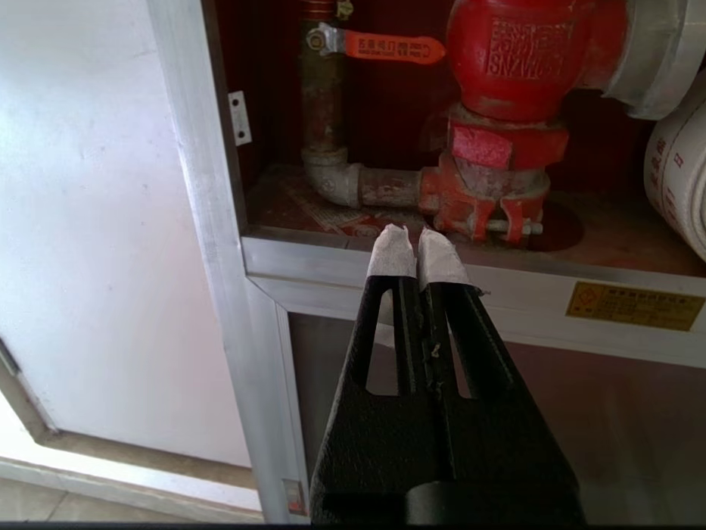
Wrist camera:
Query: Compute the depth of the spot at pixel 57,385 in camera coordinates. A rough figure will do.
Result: 41in
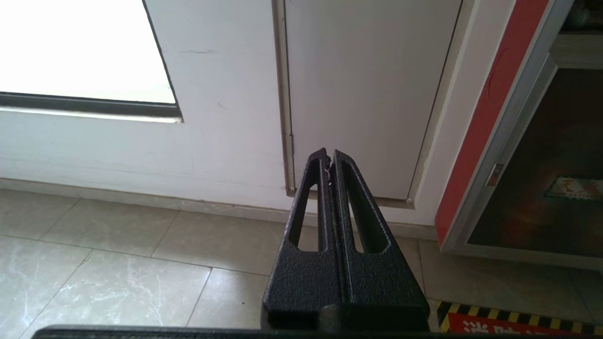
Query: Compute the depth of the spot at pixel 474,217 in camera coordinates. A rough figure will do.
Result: 42in
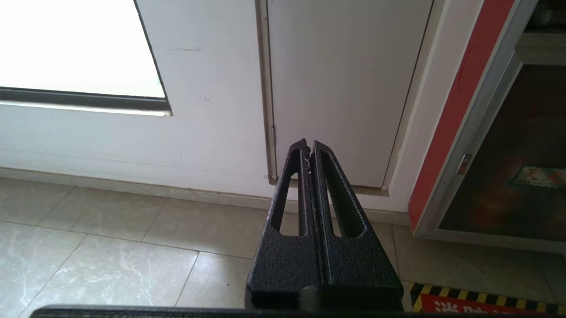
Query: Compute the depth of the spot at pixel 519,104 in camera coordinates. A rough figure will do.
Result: 31in
